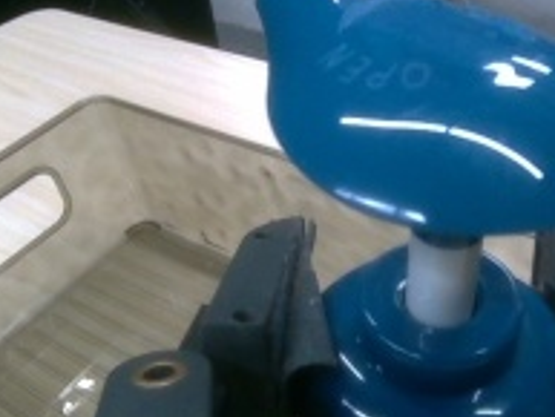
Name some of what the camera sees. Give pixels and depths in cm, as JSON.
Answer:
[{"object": "pink pump bottle", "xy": [429, 355], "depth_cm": 7.0}]

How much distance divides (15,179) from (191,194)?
0.238ft

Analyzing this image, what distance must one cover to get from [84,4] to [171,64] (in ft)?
3.474

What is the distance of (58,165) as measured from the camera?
0.290 m

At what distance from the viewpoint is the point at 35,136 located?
0.915 feet

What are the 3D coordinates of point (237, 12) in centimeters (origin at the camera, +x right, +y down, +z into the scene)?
(-12.1, -62.8, 205.9)

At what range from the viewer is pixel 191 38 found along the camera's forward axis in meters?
1.456

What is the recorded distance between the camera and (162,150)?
290 millimetres

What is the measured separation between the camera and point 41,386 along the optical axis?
0.272 meters

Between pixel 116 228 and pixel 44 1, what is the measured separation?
1.169 m

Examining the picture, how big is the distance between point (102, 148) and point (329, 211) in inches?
4.58

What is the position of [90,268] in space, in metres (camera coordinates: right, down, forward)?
(-0.089, 0.030, 0.318)

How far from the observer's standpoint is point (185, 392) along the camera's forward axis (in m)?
0.064

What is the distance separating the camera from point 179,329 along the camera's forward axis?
283 millimetres

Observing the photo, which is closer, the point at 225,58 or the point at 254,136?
the point at 254,136

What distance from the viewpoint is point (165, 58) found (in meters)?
0.487

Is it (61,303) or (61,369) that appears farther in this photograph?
(61,303)

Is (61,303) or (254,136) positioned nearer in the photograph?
(61,303)
